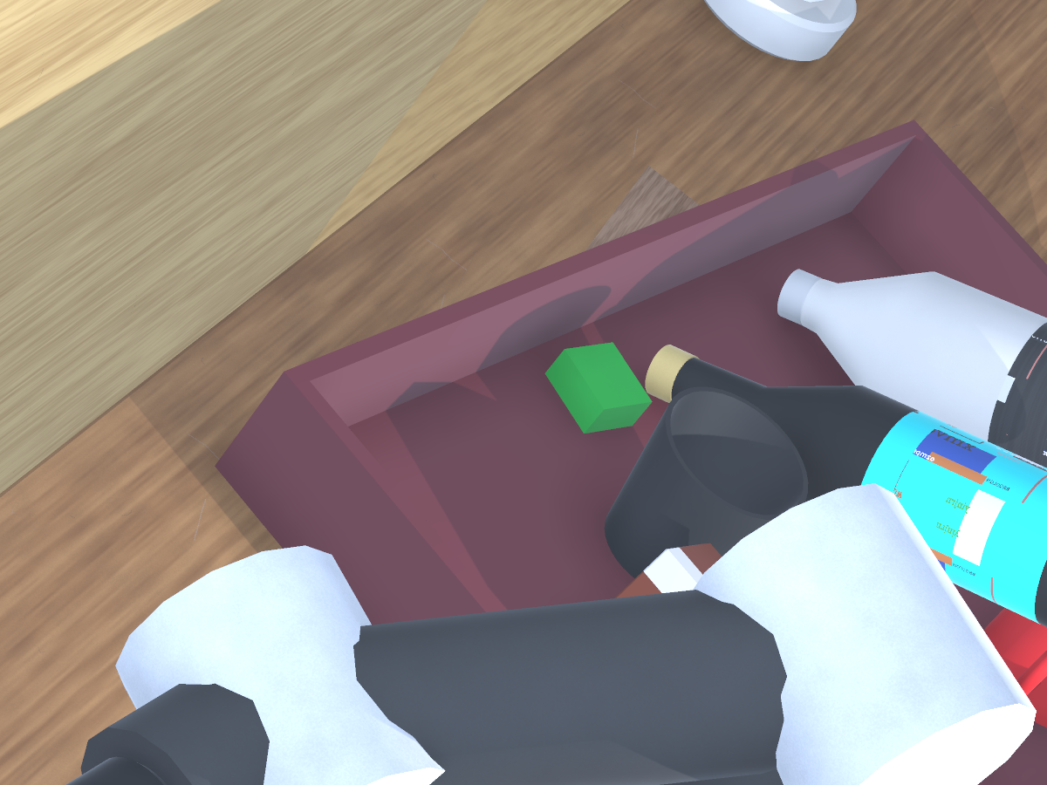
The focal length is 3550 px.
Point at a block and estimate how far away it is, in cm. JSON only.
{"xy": [598, 387], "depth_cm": 192.1}
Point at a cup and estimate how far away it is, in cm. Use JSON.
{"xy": [715, 458], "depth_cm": 189.1}
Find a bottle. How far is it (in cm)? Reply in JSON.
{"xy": [916, 461], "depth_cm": 186.4}
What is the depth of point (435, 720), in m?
1.27
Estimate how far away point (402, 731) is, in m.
1.27
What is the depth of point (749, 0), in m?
2.26
